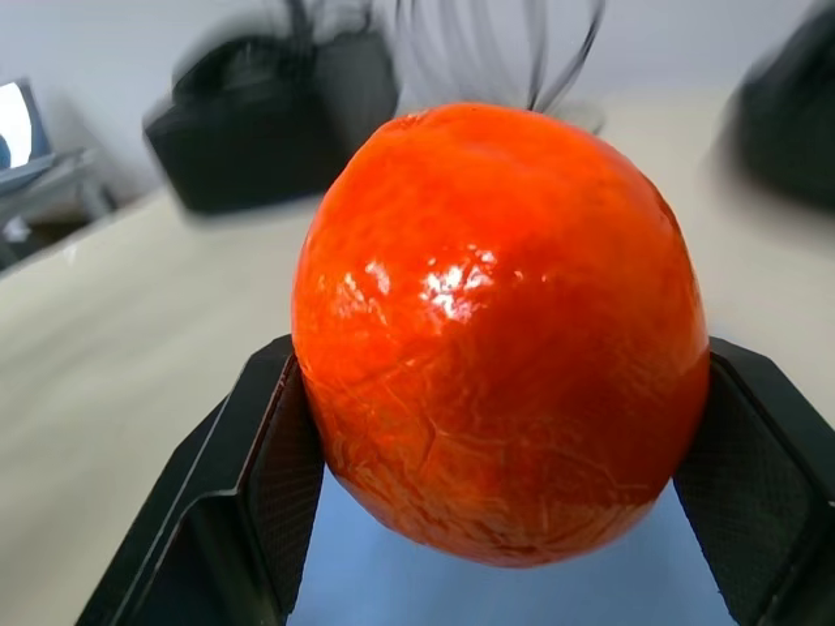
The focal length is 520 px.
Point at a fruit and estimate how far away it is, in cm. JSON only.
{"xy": [500, 338], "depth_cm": 5.8}
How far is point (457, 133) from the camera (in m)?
0.070
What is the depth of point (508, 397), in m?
0.060
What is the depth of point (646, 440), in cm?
6.5
